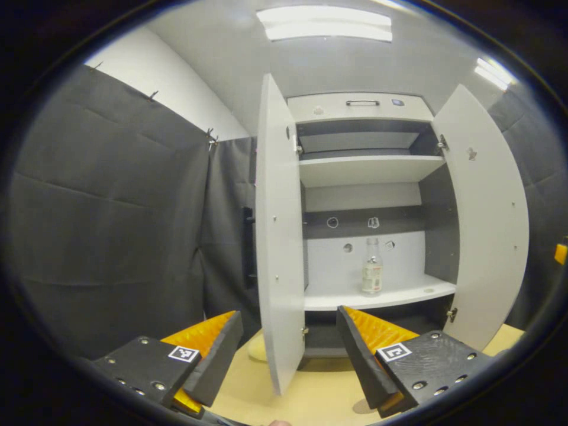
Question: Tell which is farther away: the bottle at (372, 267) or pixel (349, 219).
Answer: Pixel (349, 219).

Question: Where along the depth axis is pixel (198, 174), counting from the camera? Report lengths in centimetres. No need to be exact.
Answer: ~114cm.

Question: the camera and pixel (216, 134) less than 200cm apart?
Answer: Yes.

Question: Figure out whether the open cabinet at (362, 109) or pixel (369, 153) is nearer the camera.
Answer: The open cabinet at (362, 109).

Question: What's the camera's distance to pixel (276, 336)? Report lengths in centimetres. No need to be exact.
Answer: ~23cm.

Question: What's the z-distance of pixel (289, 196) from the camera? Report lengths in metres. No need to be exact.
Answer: ~0.38m.

